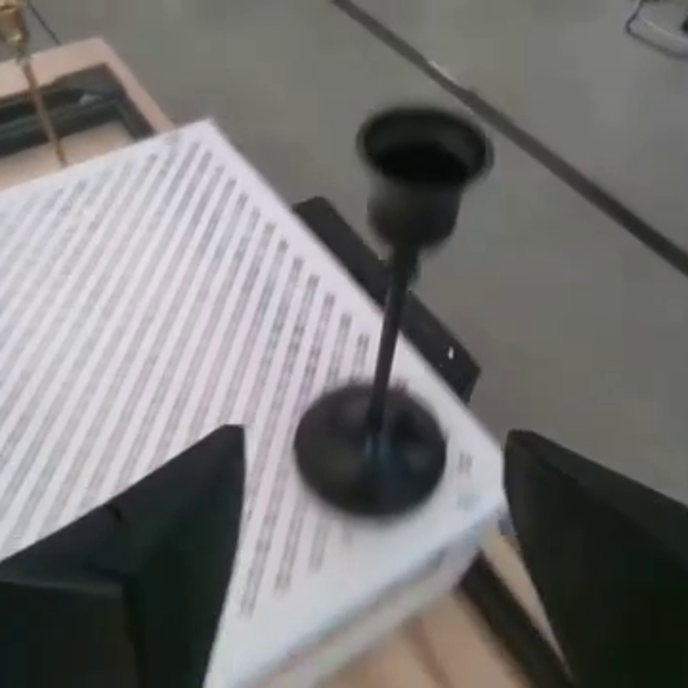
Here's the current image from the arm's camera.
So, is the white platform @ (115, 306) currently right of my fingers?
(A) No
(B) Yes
A
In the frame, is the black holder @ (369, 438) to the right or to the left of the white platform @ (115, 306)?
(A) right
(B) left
A
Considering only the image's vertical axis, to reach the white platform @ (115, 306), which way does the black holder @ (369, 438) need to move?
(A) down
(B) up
B
